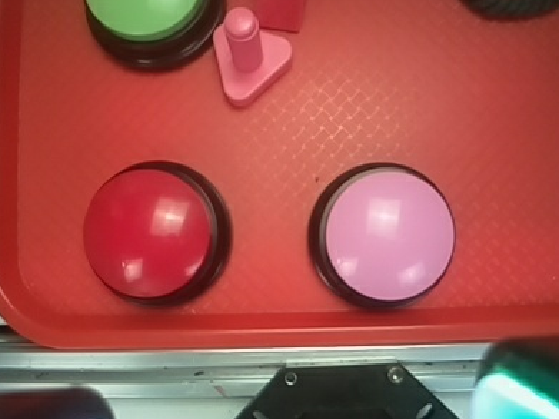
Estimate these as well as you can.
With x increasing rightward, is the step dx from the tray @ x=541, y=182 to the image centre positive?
no
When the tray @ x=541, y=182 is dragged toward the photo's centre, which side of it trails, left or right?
right
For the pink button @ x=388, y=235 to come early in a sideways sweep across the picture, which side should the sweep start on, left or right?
right
